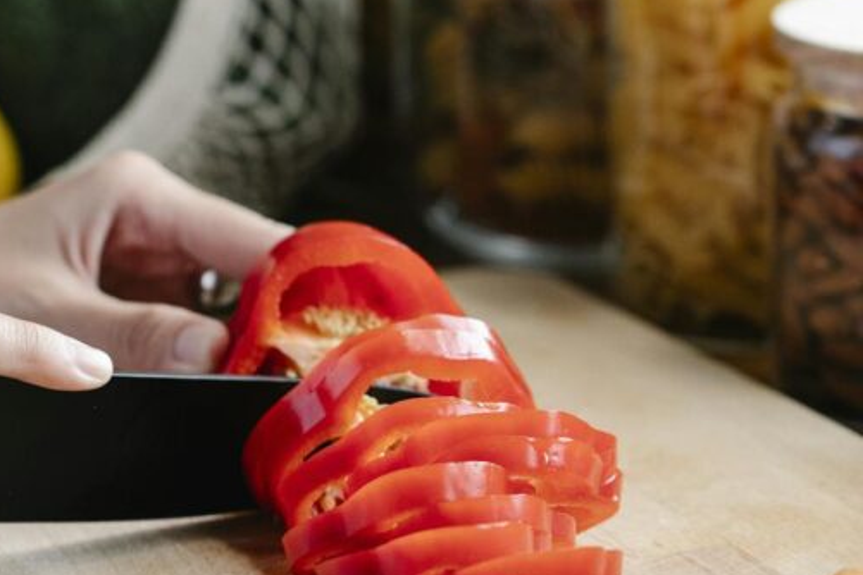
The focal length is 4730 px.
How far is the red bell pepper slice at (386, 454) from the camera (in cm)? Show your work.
Endpoints: (280, 517), (510, 404)
Actual span: about 6.7 cm
Span in the image = sqrt((510 - 280)^2 + (517 - 404)^2) = 256 px
Depth = focal length * actual span / span in the image = 4730 * 6.7 / 256 = 123.8 cm
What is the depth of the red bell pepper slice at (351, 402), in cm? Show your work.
Endpoints: (244, 462), (511, 358)
Actual span: about 7.6 cm
Span in the image = sqrt((511 - 244)^2 + (462 - 358)^2) = 287 px
Depth = focal length * actual span / span in the image = 4730 * 7.6 / 287 = 125.3 cm
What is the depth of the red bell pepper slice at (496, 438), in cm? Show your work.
Endpoints: (365, 464), (609, 518)
Actual span: about 6.5 cm
Span in the image = sqrt((609 - 365)^2 + (518 - 464)^2) = 250 px
Depth = focal length * actual span / span in the image = 4730 * 6.5 / 250 = 123.0 cm
